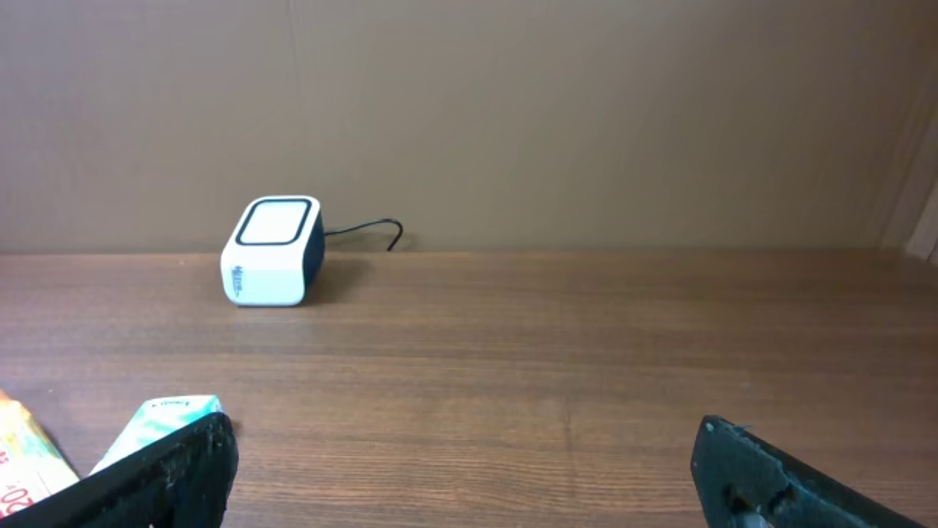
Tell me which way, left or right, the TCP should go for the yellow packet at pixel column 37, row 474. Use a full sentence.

To center on the yellow packet at pixel column 37, row 474, the arm must translate left.

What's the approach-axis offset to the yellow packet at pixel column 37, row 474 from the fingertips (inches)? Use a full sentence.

Along the gripper's pointing direction, the yellow packet at pixel column 37, row 474 lies ahead of the fingertips by 5.5 in.

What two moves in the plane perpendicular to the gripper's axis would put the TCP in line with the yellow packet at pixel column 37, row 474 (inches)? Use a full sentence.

It's 10.5 in left and 6.7 in down in the gripper's frame.

